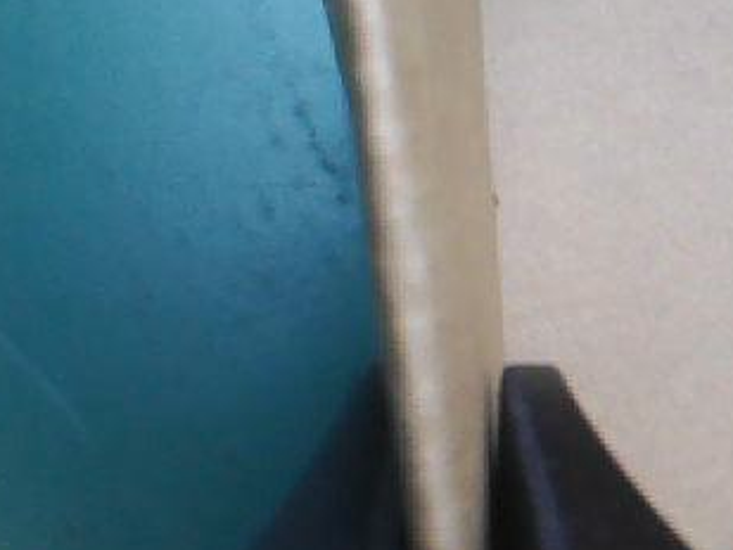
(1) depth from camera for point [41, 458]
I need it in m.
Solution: 0.282
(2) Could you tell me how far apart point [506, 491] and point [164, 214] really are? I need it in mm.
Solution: 194
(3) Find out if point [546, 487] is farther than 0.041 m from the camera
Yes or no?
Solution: yes
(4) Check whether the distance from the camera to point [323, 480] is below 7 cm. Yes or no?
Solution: no
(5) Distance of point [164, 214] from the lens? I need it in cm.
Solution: 28.2
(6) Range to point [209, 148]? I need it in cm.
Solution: 28.1
